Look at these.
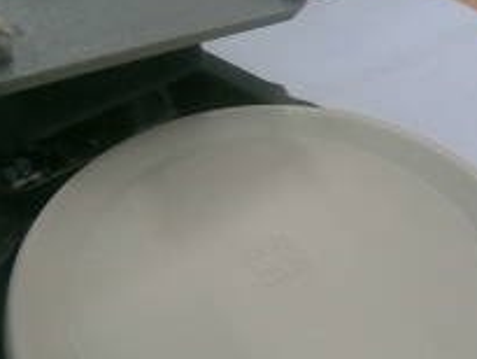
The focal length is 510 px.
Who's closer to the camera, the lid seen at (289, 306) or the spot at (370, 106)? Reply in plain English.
Of the spot at (370, 106) and the lid seen at (289, 306), the one nearer the lens is the lid seen at (289, 306).
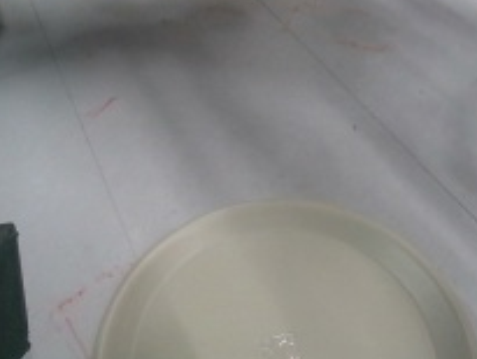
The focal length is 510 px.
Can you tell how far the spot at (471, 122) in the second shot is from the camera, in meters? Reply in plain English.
The camera depth at the spot at (471, 122) in the second shot is 0.175 m.
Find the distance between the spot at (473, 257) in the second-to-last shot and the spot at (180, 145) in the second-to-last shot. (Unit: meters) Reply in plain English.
From the spot at (473, 257) in the second-to-last shot to the spot at (180, 145) in the second-to-last shot it is 0.052 m.
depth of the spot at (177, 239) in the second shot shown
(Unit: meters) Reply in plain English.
The distance between the camera and the spot at (177, 239) in the second shot shown comes out to 0.125 m.
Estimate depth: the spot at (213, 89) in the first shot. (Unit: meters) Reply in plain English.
The range from the camera to the spot at (213, 89) in the first shot is 0.143 m.
